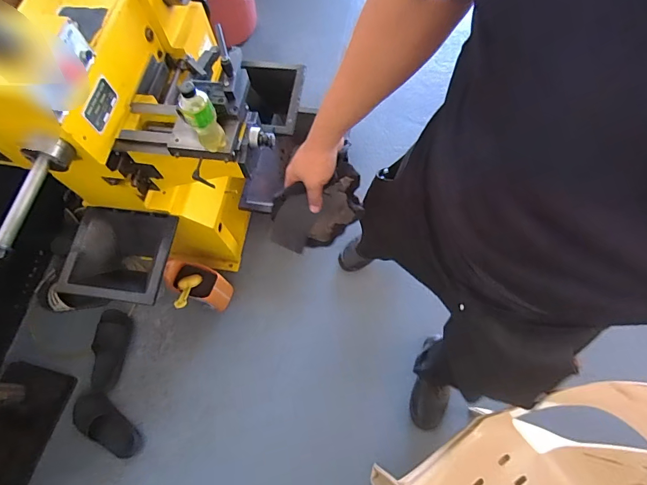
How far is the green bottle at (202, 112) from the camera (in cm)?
78.4
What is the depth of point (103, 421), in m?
1.188
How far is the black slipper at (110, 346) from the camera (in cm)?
132.0
